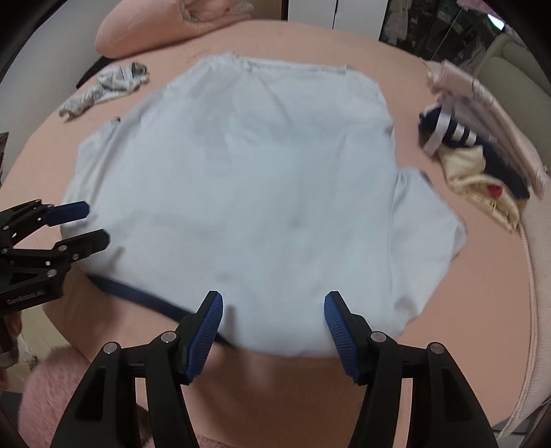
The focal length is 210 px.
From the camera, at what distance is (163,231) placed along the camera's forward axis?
14.6 centimetres

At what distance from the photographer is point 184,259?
0.139 metres

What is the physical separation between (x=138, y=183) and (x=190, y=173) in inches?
2.22

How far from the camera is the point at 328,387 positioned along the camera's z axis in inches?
4.28

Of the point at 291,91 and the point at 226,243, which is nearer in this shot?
the point at 226,243

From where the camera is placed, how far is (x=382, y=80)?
0.984 ft

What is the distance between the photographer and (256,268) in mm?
133

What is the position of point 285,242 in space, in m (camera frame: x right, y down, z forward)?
(0.008, 0.003, 0.136)

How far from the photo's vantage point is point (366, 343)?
69 mm

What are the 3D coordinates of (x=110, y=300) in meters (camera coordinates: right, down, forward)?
(-0.136, 0.053, 0.134)

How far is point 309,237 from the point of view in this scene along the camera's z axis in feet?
0.450

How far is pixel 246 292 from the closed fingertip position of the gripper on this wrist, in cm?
1.8

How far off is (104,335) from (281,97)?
1.042 feet

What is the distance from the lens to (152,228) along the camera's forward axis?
0.147 meters

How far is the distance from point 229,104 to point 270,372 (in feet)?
0.851

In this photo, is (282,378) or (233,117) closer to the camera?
(282,378)

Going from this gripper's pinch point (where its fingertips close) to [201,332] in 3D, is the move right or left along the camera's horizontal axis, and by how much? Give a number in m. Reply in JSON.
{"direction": "left", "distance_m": 0.031}

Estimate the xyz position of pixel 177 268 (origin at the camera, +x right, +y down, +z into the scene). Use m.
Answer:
(-0.067, 0.022, 0.137)

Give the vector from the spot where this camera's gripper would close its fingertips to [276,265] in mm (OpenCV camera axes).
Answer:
(0, -19, 3)

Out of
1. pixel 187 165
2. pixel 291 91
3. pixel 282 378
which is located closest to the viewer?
pixel 282 378

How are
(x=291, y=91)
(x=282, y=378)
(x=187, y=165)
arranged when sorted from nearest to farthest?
1. (x=282, y=378)
2. (x=187, y=165)
3. (x=291, y=91)

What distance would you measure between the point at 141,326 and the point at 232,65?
1.274 feet

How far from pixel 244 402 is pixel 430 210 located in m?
0.208

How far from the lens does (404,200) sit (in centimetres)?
15.4

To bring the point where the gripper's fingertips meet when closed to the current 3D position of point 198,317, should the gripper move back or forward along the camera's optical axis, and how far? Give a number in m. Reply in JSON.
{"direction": "back", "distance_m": 0.044}

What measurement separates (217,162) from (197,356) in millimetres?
146

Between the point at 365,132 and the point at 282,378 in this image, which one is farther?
the point at 365,132
